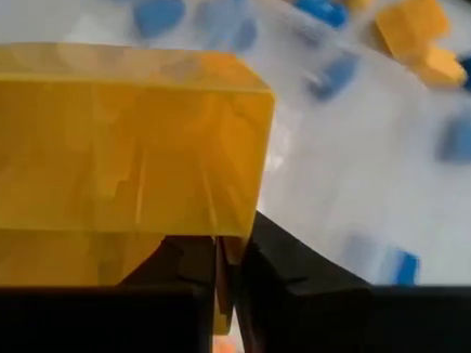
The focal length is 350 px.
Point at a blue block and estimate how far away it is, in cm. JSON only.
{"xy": [158, 12], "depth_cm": 41.3}
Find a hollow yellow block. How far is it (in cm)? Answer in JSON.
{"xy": [93, 142], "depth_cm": 7.0}
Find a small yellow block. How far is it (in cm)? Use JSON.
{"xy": [437, 67], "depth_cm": 43.9}
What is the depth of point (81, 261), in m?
0.08
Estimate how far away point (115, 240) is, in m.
0.08
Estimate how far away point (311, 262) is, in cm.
6.6
